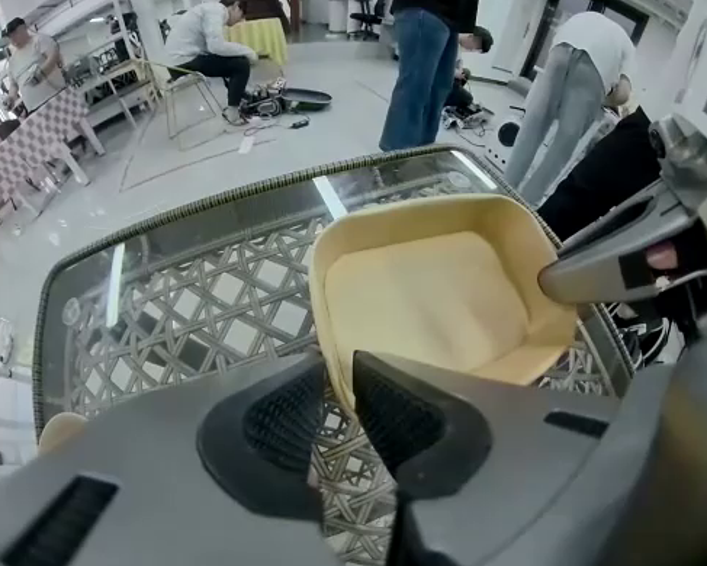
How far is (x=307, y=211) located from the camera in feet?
0.695

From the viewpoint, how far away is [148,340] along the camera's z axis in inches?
5.72

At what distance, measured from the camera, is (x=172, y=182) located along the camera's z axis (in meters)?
0.995

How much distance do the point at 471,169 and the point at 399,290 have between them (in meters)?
0.245

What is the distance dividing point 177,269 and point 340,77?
2841 mm

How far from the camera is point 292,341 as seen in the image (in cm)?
16.4

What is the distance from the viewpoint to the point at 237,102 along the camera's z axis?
1090 mm

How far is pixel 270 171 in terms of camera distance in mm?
1076

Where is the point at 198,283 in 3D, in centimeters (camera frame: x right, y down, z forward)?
(-13.9, 0.5, 17.0)

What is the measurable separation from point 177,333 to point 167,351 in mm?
18

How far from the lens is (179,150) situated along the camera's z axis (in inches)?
44.09

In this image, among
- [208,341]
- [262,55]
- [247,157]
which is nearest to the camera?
[208,341]

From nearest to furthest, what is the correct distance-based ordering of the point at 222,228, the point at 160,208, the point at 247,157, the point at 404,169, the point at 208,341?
the point at 208,341 → the point at 222,228 → the point at 404,169 → the point at 160,208 → the point at 247,157

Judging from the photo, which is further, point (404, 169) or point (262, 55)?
point (262, 55)

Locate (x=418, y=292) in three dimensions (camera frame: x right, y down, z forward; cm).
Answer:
(4.4, 0.7, 14.8)

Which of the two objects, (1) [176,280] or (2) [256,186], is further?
(2) [256,186]

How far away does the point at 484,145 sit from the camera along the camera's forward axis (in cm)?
141.6

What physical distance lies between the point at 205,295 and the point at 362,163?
0.738 feet

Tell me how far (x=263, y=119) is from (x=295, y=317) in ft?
5.948

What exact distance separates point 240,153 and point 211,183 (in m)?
0.308

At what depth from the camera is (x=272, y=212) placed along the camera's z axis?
20.5 cm

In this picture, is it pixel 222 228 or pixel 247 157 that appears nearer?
pixel 222 228

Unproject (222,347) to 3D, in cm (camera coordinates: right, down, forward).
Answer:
(-10.1, 5.4, 15.5)
